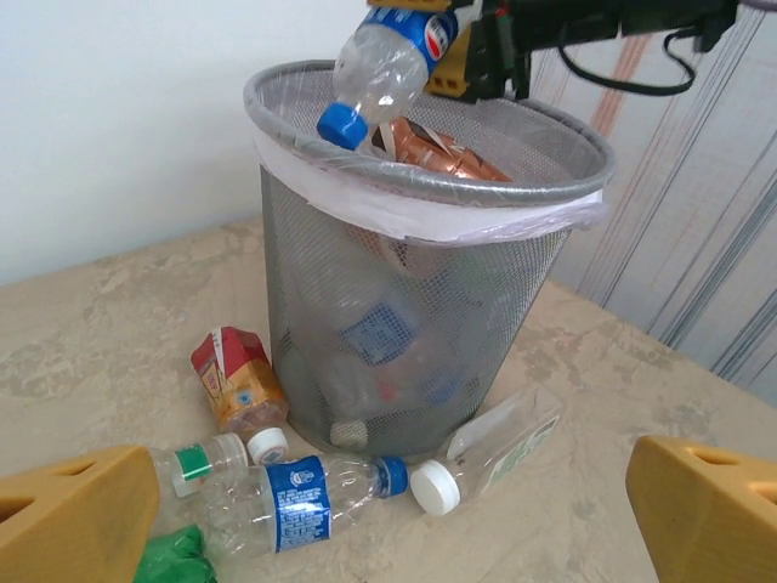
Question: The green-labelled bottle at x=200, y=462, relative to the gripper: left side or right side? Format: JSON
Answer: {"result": "left"}

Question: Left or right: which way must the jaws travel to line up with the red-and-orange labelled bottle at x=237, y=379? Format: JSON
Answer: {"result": "left"}

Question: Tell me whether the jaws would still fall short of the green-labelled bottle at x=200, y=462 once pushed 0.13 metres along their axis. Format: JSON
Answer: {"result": true}

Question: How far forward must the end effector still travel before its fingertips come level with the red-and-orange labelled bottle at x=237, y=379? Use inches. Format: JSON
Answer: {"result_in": 10.1}

